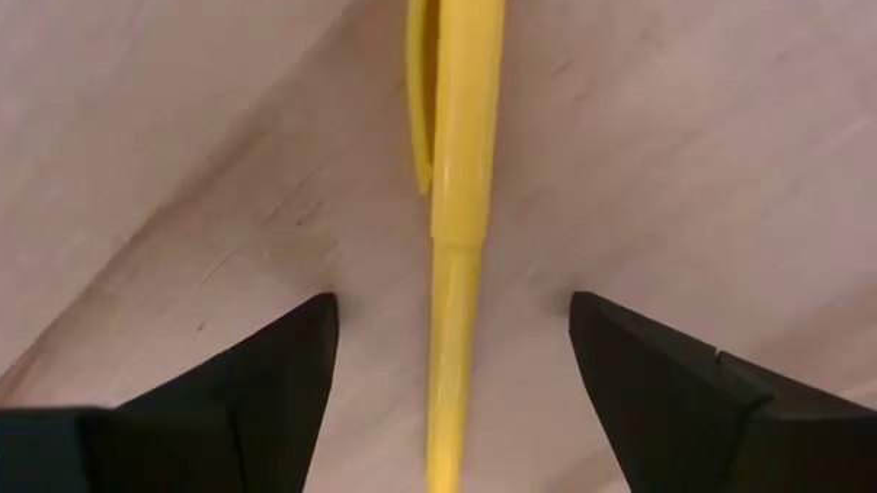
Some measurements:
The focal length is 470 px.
| gripper-frame up/down to the yellow marker located at (x=455, y=217) | up 2.7 centimetres |
| the yellow marker located at (x=455, y=217) sideways distance from gripper | left 0.2 centimetres |
